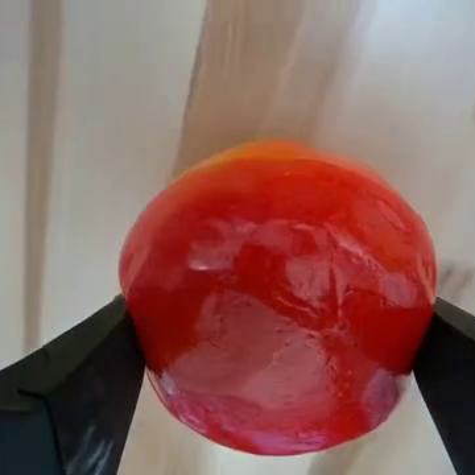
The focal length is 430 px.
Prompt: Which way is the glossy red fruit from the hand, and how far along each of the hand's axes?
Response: Left by 0.3 centimetres, up by 2.4 centimetres, back by 2.4 centimetres

